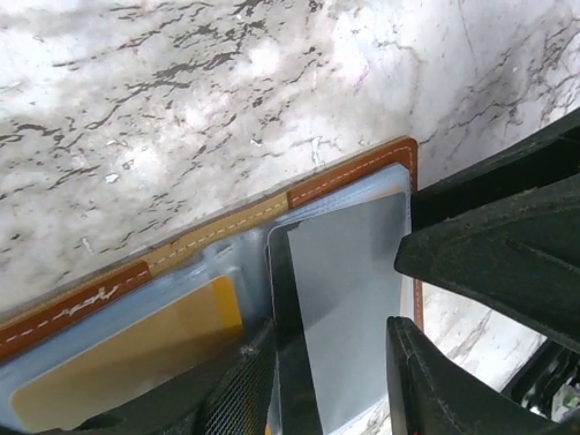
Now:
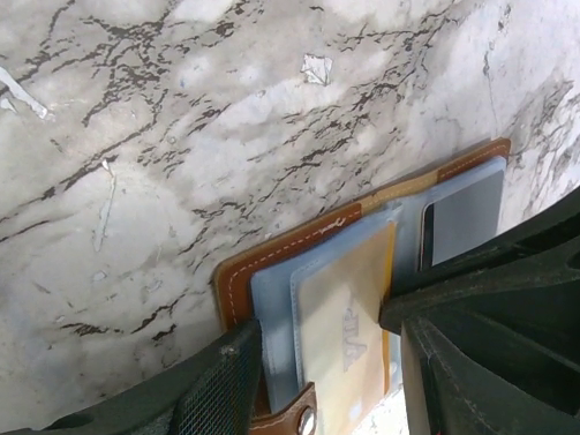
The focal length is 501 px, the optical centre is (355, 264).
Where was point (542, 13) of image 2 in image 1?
out of view
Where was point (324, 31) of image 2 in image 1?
out of view
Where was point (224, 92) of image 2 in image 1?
out of view
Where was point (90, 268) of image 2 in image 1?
out of view
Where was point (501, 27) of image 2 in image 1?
out of view
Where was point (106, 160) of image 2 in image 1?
out of view
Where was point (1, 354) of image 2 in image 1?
out of view
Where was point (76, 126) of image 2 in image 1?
out of view
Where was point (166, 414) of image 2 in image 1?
on the gripper
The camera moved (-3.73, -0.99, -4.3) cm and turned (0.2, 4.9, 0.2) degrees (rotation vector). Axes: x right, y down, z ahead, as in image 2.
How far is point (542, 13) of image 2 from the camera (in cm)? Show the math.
In image 1: out of view, so can't triangulate
Depth by eye ≈ 23.1 cm
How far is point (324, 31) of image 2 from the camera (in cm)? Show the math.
In image 1: out of view, so can't triangulate
Depth by eye ≈ 13.8 cm
